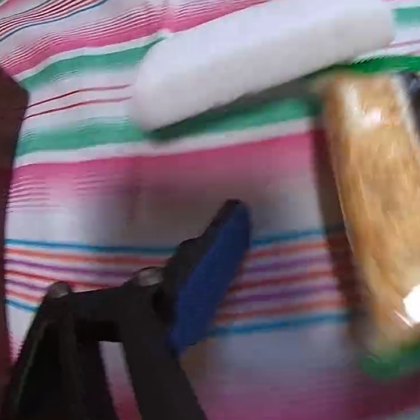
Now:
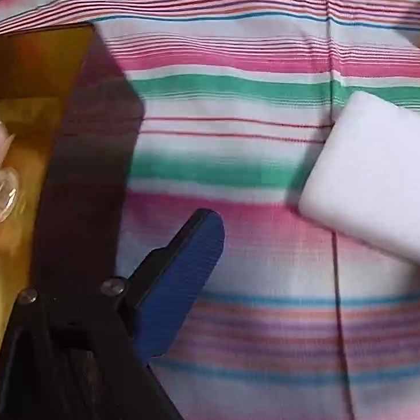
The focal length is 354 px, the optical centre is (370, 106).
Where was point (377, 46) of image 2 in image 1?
out of view
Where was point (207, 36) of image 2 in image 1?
[76, 26]
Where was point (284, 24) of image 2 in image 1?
out of view
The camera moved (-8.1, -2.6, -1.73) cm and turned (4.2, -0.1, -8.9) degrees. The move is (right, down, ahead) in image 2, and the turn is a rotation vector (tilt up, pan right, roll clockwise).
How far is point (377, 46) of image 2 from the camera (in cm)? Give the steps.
Match in image 1: out of view, so can't triangulate
Depth ≈ 19.5 cm
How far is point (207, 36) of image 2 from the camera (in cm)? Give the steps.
Match in image 1: (76, 26)
Lens distortion: too large to triangulate
Depth ≈ 18.0 cm
